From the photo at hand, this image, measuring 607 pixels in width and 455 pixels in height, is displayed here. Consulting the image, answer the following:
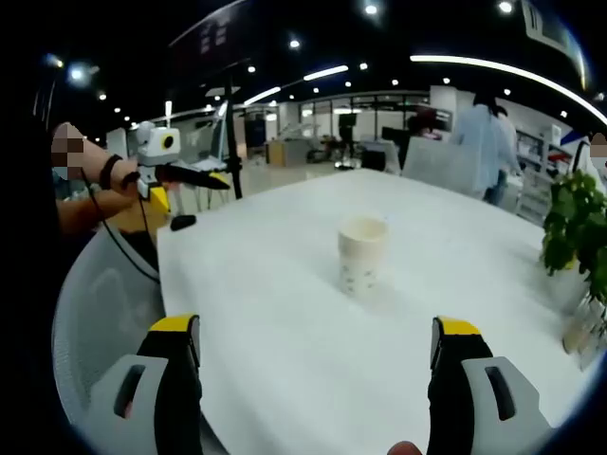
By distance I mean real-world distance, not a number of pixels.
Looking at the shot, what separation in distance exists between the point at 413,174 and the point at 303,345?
109.1cm

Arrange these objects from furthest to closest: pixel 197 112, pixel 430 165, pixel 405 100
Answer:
1. pixel 197 112
2. pixel 405 100
3. pixel 430 165

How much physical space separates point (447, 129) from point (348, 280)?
122.37 inches

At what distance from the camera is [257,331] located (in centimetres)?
25.0

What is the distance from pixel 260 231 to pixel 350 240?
1.031ft

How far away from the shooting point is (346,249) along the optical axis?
0.274m

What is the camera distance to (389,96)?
4.563 metres

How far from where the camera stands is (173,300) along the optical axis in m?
0.286

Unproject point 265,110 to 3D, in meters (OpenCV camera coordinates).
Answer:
(-1.449, -3.688, 5.262)

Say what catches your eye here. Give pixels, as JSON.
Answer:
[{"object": "plant", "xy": [579, 223]}]

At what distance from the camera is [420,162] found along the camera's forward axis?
38.51 inches

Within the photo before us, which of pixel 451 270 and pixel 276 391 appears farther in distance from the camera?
pixel 451 270

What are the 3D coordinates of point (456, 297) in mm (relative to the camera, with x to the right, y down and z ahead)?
(257, 119, 276)

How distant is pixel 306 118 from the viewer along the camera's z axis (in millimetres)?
5621

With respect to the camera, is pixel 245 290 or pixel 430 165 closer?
pixel 245 290

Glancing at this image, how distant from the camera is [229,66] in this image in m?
0.490

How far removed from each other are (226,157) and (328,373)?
873 mm

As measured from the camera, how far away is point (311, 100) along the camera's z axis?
17.353 ft
